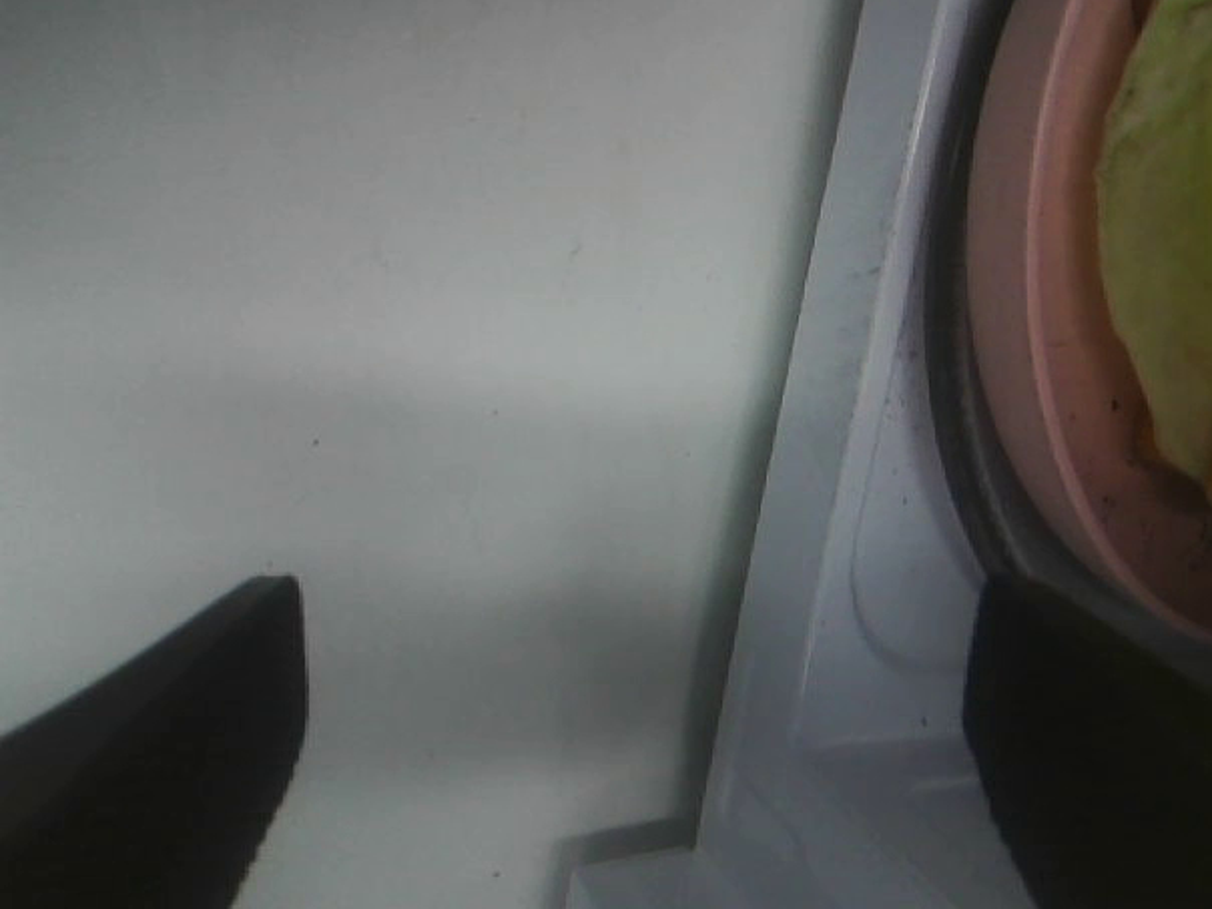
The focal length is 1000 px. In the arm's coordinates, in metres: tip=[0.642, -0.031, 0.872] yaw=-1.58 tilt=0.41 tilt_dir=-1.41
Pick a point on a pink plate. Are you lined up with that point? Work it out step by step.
Pink plate: at (1206, 568)
Spot straight below the gripper: (413, 375)
Offset right in the picture: about 0.178 m
Offset up in the picture: about -0.048 m
Picture right, in the arm's axes = (cos(yaw), sin(yaw)) = (cos(-1.58), sin(-1.58)) = (-0.009, -1.000)
Picture up, in the arm's axes = (-sin(yaw), cos(yaw)) = (1.000, -0.009)
Move = offset right * picture right + offset up * picture up = 0.178 * (-0.009, -1.000) + (-0.048) * (1.000, -0.009) = (-0.050, -0.178) m
New position = tip + move = (0.642, -0.031) + (-0.050, -0.178) = (0.592, -0.209) m
Distance to move = sqrt((-0.050)^2 + (-0.178)^2) = 0.185 m
Lined up (within 0.02 m)? 0.185 >= 0.02, so no
